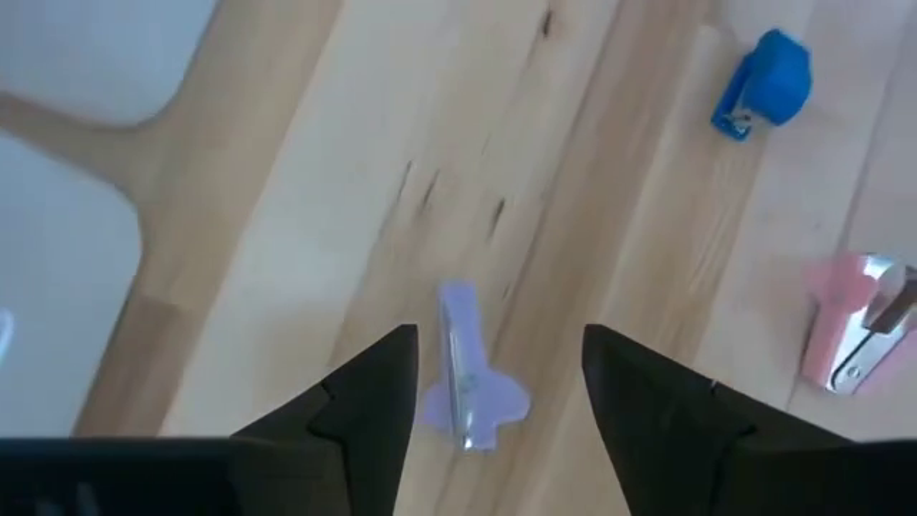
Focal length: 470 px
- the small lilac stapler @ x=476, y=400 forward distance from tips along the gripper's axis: 1.6 inches
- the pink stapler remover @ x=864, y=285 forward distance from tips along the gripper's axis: 2.4 inches
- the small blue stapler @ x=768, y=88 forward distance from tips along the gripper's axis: 3.2 inches
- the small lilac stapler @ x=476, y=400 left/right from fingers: left 0.2 inches
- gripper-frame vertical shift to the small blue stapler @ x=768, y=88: up 2.3 inches
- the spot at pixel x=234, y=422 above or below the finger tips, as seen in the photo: below
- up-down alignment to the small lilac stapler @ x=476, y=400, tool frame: down 1.8 inches
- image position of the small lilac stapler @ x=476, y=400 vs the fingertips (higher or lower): lower
